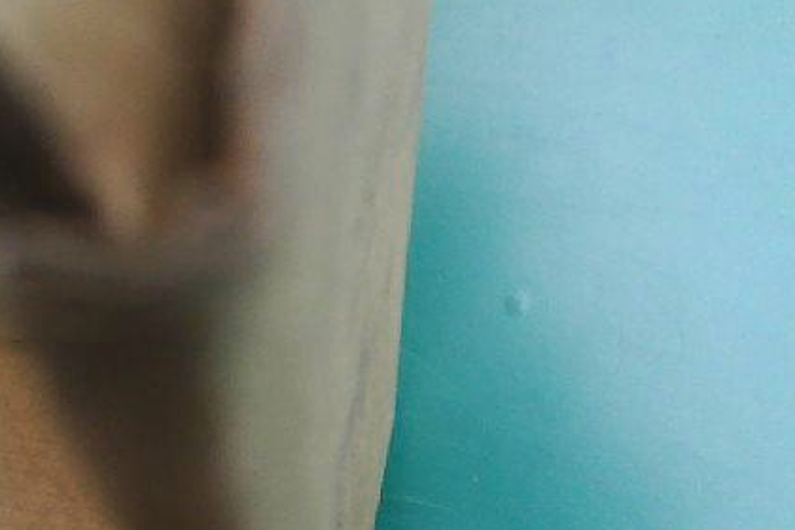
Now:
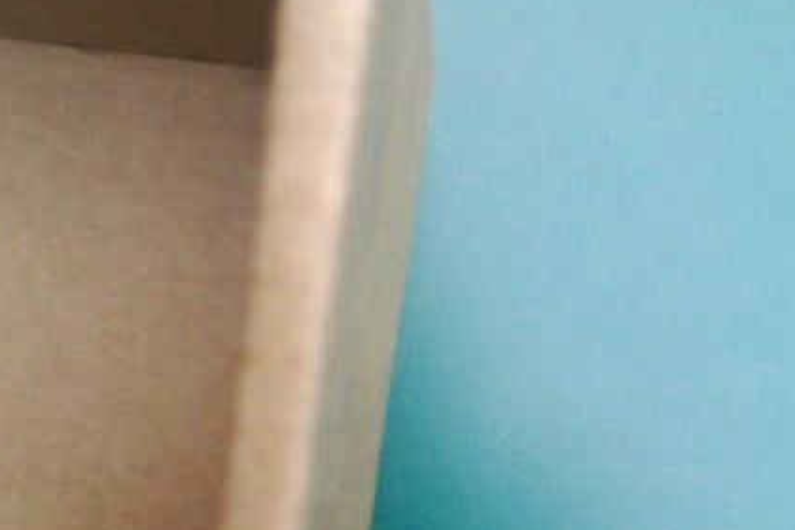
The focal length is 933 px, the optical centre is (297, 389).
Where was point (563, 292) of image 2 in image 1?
out of view
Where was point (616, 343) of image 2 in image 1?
out of view
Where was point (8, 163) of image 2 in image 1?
out of view
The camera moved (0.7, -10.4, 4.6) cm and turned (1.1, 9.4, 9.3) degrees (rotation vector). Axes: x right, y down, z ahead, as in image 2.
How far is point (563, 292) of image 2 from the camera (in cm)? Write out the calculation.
Same point in image 1: out of view, so can't triangulate
Estimated depth ~ 17.4 cm
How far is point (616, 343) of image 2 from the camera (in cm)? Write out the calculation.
Same point in image 1: out of view, so can't triangulate
Estimated depth ~ 17.4 cm
